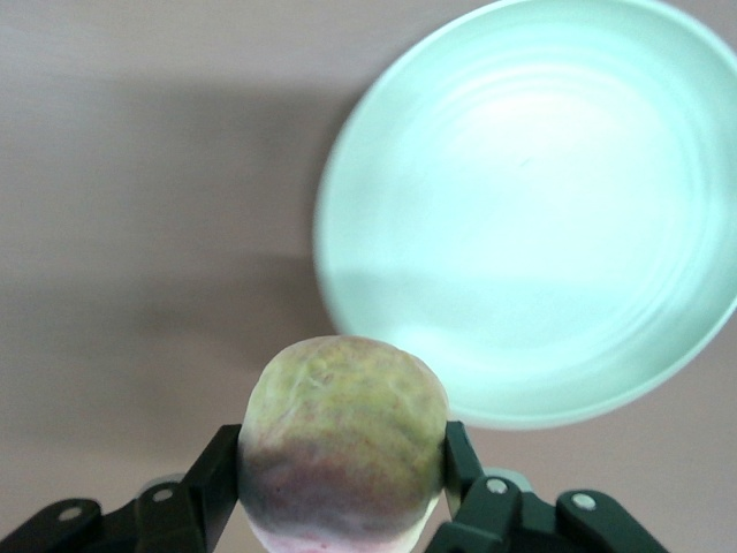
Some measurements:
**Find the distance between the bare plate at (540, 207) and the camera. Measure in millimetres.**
240

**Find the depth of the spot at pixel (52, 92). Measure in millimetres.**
233

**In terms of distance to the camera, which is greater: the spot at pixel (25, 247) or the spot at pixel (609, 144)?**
spot at pixel (25, 247)

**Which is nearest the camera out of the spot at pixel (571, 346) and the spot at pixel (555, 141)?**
spot at pixel (555, 141)

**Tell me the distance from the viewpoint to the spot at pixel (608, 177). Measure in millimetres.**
233

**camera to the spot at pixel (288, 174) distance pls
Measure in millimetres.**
243

